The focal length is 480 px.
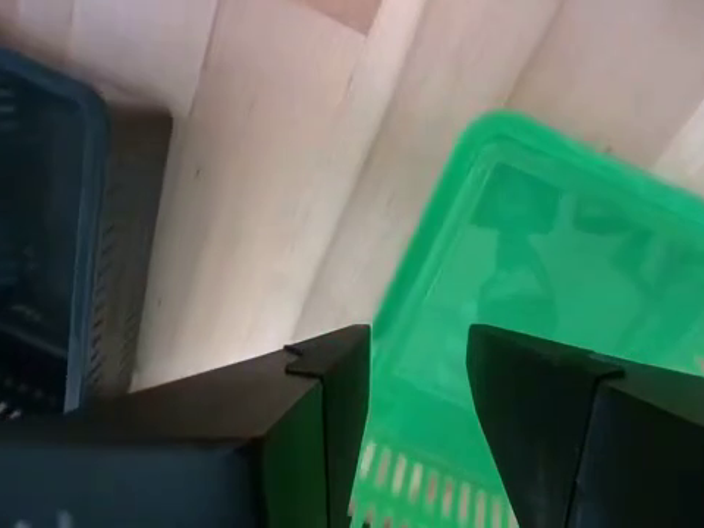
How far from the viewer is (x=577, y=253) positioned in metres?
0.146

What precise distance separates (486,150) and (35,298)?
0.628ft

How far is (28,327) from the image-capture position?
0.697 ft

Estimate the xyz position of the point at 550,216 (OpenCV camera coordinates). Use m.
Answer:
(0.062, -0.015, 0.144)

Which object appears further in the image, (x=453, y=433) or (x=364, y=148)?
(x=453, y=433)

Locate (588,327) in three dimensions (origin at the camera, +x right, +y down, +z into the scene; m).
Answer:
(0.079, 0.021, 0.154)

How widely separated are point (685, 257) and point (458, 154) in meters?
0.076

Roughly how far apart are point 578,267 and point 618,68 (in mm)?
59

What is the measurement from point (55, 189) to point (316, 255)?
103 millimetres

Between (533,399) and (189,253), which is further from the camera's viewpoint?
(189,253)

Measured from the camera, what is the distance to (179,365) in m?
0.200

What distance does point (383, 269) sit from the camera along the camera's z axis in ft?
0.537

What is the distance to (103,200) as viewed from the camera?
131 mm

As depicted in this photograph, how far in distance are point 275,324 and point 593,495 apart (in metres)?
0.136

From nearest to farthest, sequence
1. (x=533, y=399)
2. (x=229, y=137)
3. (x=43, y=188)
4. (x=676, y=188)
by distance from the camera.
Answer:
(x=533, y=399) → (x=676, y=188) → (x=229, y=137) → (x=43, y=188)

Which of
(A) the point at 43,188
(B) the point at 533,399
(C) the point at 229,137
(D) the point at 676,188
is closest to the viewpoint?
(B) the point at 533,399

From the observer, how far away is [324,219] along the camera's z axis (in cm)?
16.2

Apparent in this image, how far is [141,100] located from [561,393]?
14.7 centimetres

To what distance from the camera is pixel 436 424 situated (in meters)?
0.181

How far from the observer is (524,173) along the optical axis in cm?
14.2

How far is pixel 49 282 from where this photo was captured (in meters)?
0.201

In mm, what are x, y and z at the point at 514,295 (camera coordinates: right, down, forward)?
(54, 11, 156)
